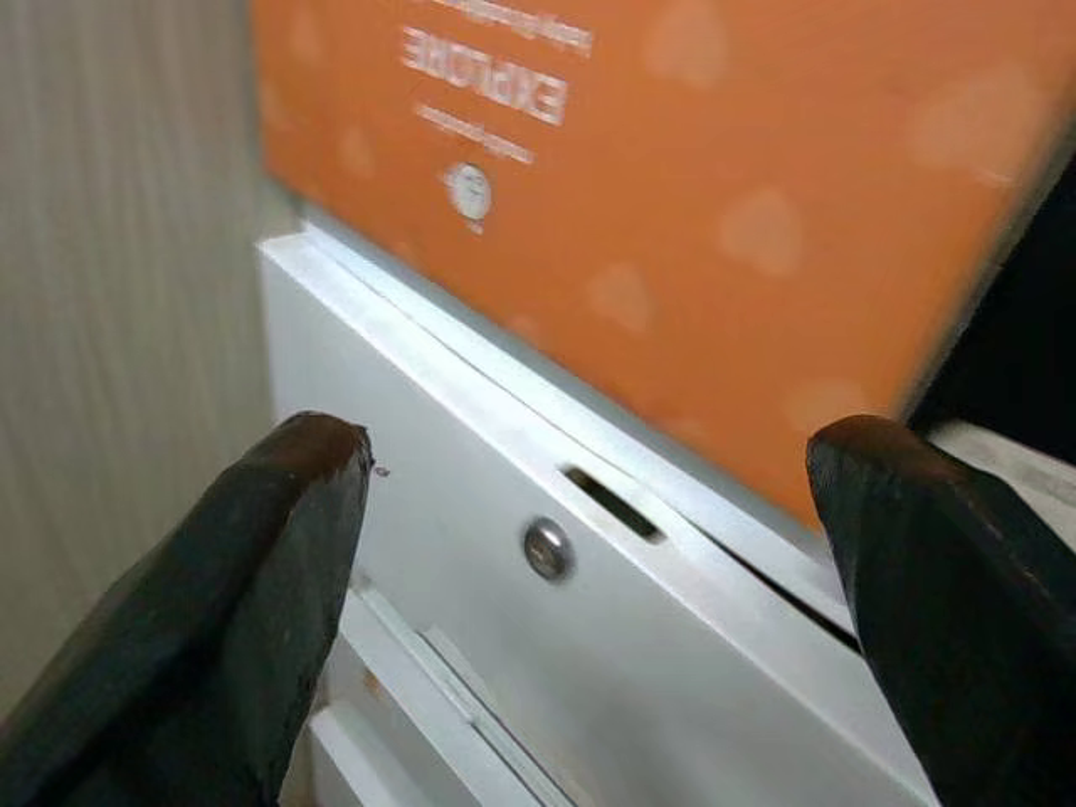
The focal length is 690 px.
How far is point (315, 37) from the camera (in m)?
0.226
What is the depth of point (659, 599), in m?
0.187
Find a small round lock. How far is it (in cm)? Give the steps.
Location: (545, 548)
Edge pixels: (524, 527), (570, 572)
Size in the image = √((570 - 524)² + (572 - 527)²) = 64 px
Actual size ≈ 2.0 cm
Depth = focal length × actual size / size in the image = 690 × 2.0 / 64 = 21.6 cm
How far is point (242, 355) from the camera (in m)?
0.332
